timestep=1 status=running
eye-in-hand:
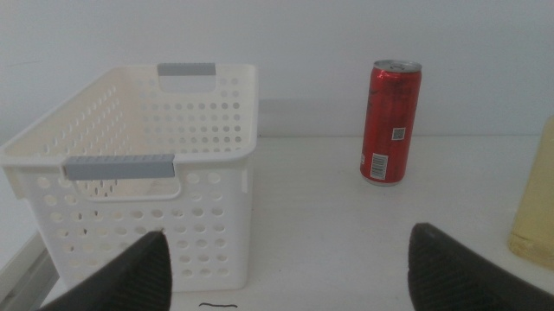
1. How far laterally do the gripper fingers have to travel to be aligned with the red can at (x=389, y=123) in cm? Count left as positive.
-12.4
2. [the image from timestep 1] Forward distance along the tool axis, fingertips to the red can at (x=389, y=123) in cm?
32.4
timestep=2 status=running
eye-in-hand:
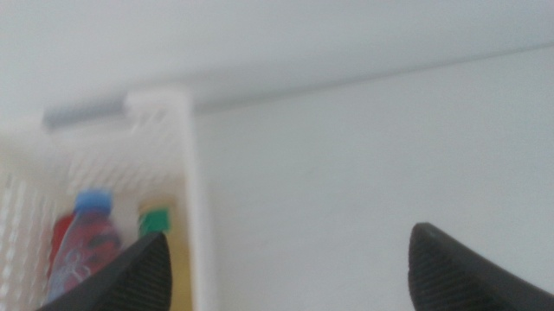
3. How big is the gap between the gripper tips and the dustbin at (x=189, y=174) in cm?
21.5
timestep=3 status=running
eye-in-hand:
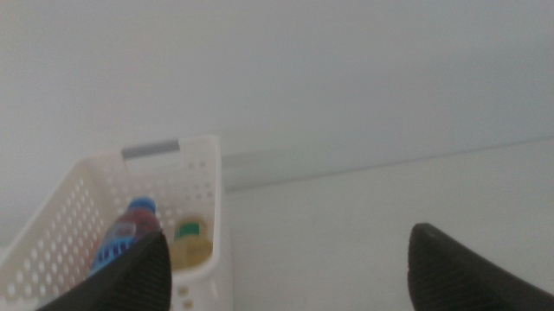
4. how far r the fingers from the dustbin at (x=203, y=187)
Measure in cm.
42.9
